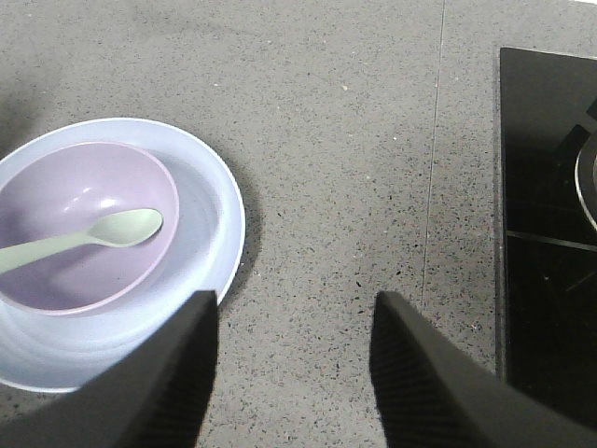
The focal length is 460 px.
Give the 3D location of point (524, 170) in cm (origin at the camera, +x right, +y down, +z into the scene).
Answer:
(19.2, -3.3, 39.8)

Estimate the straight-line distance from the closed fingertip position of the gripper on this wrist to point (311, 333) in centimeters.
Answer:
21.0

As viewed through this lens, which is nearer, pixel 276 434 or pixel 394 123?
pixel 276 434

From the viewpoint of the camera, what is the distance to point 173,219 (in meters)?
0.345

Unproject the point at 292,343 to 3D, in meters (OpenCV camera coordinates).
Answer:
(-0.005, 0.093, 0.319)

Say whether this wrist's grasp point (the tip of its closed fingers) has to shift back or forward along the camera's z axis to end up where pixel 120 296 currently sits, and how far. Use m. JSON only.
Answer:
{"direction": "forward", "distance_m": 0.165}

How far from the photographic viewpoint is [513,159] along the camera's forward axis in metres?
0.405

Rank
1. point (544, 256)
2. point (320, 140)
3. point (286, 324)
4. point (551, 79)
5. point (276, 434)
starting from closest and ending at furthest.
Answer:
point (276, 434)
point (286, 324)
point (544, 256)
point (320, 140)
point (551, 79)

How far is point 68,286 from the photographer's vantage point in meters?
0.334

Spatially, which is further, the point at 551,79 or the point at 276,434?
the point at 551,79

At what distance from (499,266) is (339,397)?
156mm

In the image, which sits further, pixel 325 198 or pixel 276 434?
pixel 325 198

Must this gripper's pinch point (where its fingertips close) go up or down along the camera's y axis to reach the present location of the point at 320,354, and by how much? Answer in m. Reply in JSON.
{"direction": "down", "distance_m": 0.069}

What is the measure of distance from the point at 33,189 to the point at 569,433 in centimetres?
37.2

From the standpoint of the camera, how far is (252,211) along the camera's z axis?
380 mm

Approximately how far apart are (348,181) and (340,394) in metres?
0.174

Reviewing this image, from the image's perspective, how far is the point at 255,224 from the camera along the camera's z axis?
37.3cm

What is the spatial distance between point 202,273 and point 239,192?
66 millimetres

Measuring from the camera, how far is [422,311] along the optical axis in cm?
33.1

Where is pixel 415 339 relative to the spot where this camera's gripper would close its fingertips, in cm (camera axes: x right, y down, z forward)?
(2.3, -0.4, -2.9)

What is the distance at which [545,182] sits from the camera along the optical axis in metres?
0.390

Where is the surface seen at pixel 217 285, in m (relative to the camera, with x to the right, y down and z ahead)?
(-0.058, 0.054, 0.324)

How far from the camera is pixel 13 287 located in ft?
0.991

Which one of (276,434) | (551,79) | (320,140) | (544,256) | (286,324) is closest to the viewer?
(276,434)

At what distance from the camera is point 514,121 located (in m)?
0.431

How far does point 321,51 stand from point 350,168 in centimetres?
16.3

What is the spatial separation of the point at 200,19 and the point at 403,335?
1.711 feet
